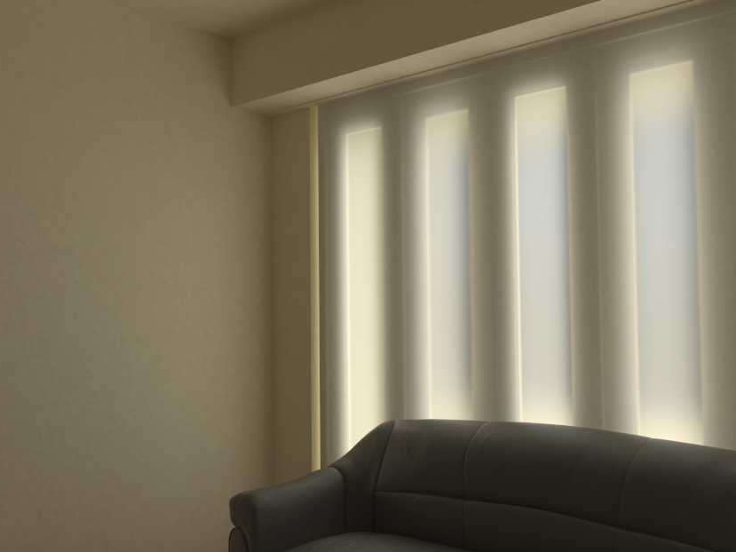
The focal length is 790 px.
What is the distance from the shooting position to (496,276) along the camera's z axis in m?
3.67

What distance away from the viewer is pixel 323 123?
4.50m

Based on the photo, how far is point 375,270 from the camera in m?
4.20

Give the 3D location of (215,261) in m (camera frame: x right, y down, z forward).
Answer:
(-0.87, -0.08, 4.51)

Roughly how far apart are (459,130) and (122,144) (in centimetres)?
174

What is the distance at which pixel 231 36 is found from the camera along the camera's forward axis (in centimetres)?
459

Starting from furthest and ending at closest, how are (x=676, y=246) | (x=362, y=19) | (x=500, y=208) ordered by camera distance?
1. (x=362, y=19)
2. (x=500, y=208)
3. (x=676, y=246)

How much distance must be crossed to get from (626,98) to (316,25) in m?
1.72

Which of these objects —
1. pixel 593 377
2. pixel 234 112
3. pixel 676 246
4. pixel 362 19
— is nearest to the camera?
pixel 676 246

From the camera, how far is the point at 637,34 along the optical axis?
127 inches

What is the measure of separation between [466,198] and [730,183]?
4.05 feet

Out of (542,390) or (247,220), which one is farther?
(247,220)

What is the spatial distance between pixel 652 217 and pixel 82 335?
107 inches

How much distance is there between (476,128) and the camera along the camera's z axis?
148 inches

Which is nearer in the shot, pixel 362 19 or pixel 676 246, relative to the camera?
pixel 676 246

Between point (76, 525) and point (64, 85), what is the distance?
2.14 meters

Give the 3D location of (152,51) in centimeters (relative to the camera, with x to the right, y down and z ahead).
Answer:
(-116, -121, 426)

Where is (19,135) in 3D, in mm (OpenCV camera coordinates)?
(-1626, -658, 3733)

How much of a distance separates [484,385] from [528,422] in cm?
44

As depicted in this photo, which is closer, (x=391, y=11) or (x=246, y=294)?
(x=391, y=11)

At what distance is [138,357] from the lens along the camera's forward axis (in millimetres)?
4134

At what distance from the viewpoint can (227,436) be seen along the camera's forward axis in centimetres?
453

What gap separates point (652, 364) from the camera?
124 inches
